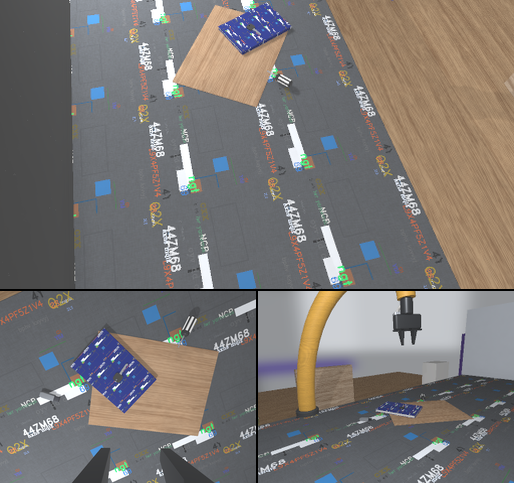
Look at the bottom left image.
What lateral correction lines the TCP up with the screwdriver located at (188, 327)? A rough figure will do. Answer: right 6 inches
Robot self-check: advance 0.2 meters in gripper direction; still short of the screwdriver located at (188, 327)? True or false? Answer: true
